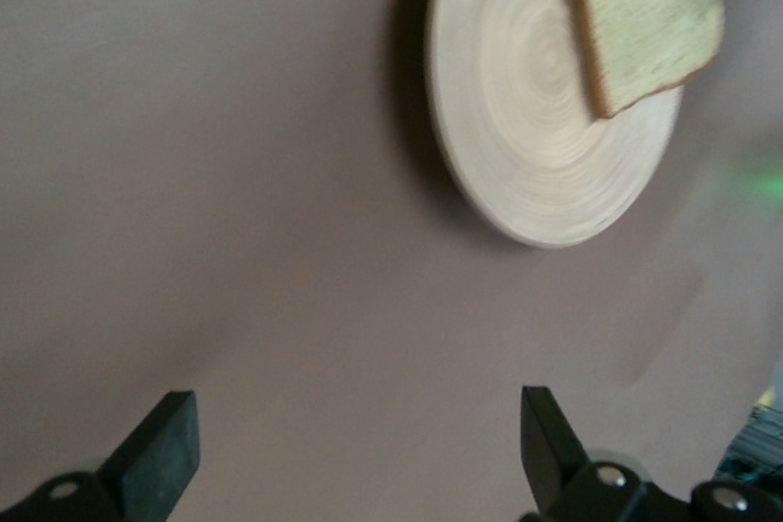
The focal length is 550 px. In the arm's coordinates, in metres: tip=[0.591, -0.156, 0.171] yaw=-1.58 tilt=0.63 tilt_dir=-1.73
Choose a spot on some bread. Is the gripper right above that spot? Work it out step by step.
Bread: at (648, 20)
Spot straight below the gripper: (190, 260)
Offset right in the picture ≈ 0.391 m
Offset up in the picture ≈ 0.152 m
Picture right, in the arm's axes = (cos(yaw), sin(yaw)) = (cos(-1.58), sin(-1.58)) = (-0.009, -1.000)
Picture up, in the arm's axes = (-sin(yaw), cos(yaw)) = (1.000, -0.009)
Move = offset right × picture right + offset up × picture up = 0.391 × (-0.009, -1.000) + 0.152 × (1.000, -0.009) = (0.148, -0.392) m
Target = tip + move = (0.591, -0.156) + (0.148, -0.392) = (0.739, -0.548) m
Distance to move = √(0.148² + (-0.392)²) = 0.419 m
Lined up (within 0.02 m)? 0.419 ≥ 0.02, so no
